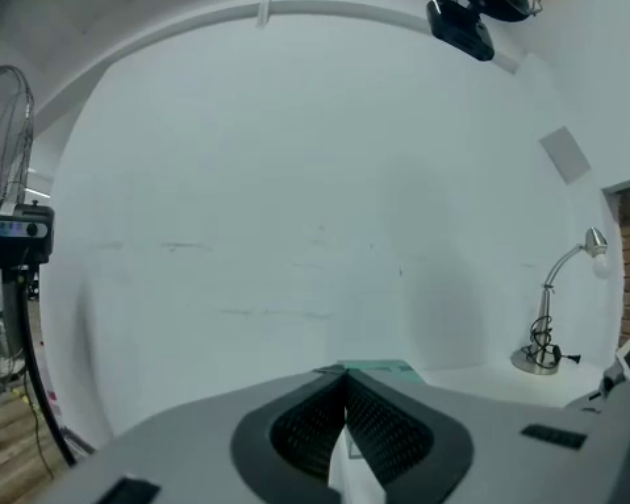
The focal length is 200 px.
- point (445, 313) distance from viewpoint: 0.417 m
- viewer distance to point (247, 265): 0.456 m
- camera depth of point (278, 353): 0.425 m
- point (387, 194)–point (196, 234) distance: 0.479 m
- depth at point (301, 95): 0.515 m
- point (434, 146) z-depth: 0.479 m
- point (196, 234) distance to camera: 0.473 m
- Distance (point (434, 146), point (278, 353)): 0.687 m
